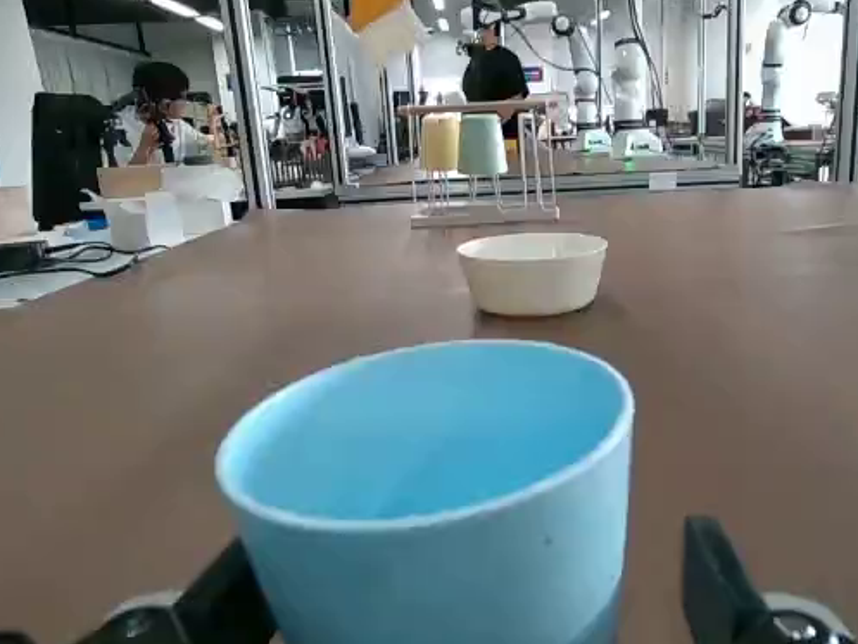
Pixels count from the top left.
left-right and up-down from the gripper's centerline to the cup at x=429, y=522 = left by 5 millimetres, then up by 27 millimetres
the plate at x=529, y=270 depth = 480 millimetres
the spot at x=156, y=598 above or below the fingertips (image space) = below
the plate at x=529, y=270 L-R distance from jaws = right by 4 millimetres
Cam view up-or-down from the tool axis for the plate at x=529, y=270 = up
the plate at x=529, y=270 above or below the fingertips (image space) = above
